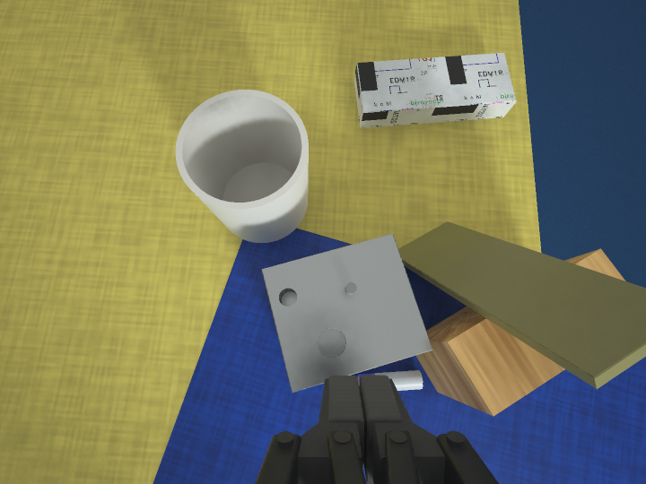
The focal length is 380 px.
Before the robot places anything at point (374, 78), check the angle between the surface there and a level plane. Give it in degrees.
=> about 0°
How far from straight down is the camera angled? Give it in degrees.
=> about 15°
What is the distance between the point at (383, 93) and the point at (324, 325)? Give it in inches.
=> about 8.8 inches
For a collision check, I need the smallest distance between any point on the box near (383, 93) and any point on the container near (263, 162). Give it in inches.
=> about 3.0 inches
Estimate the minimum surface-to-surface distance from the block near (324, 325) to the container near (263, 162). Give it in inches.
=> about 1.4 inches
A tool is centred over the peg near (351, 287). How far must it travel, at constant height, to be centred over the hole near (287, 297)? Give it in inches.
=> about 1.6 inches
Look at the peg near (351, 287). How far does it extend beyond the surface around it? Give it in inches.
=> about 0.4 inches
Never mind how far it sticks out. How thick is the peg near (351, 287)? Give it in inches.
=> about 0.3 inches
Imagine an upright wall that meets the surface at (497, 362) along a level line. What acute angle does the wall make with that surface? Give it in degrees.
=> about 90°
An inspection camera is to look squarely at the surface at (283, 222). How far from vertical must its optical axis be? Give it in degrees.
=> about 88°
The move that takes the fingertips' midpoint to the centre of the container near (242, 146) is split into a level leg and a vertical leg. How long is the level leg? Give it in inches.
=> about 6.3 inches
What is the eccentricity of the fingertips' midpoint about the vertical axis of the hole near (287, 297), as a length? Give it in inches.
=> about 2.4 inches
